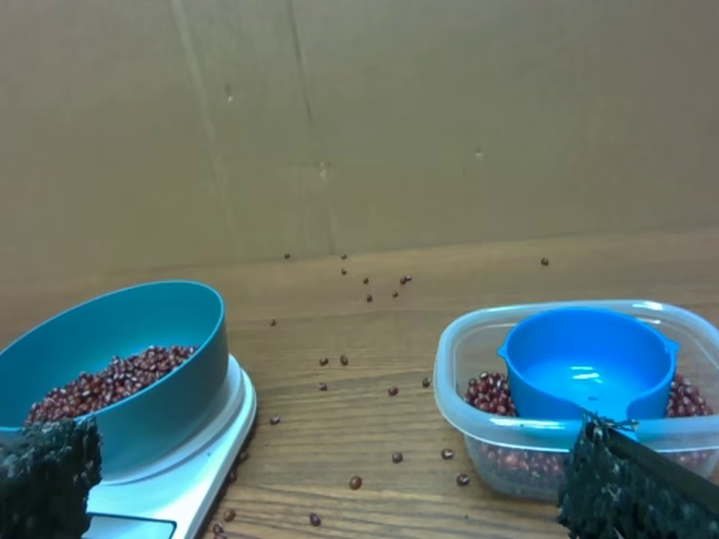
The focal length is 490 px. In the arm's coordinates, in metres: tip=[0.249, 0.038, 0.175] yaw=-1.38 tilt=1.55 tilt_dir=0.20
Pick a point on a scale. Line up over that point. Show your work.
Scale: pixel (152, 503)
Where the gripper would land: below the image
Error right in the image ≈ -0.148 m
Error up in the image ≈ 0.136 m
Image right, in the arm's axes = (cos(yaw), sin(yaw)) = (cos(-1.38), sin(-1.38)) = (0.190, -0.982)
Image up, in the arm's axes = (-sin(yaw), cos(yaw)) = (0.982, 0.190)
Move = error right * image right + error up * image up = -0.148 * (0.190, -0.982) + 0.136 * (0.982, 0.190) = (0.105, 0.171) m
New position = tip + move = (0.249, 0.038) + (0.105, 0.171) = (0.354, 0.209) m
Distance to move = sqrt(0.105^2 + 0.171^2) = 0.201 m
Lined up already (within 0.02 m)? 0.201 >= 0.02, so no
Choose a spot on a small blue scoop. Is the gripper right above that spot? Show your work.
Small blue scoop: pixel (590, 361)
Where the gripper would land: below the image
Error right in the image ≈ 0.138 m
Error up in the image ≈ 0.185 m
Image right, in the arm's axes = (cos(yaw), sin(yaw)) = (cos(-1.38), sin(-1.38)) = (0.190, -0.982)
Image up, in the arm's axes = (-sin(yaw), cos(yaw)) = (0.982, 0.190)
Move = error right * image right + error up * image up = 0.138 * (0.190, -0.982) + 0.185 * (0.982, 0.190) = (0.208, -0.100) m
New position = tip + move = (0.249, 0.038) + (0.208, -0.100) = (0.457, -0.062) m
Distance to move = sqrt(0.208^2 + (-0.100)^2) = 0.231 m
Lined up (within 0.02 m)? 0.231 >= 0.02, so no
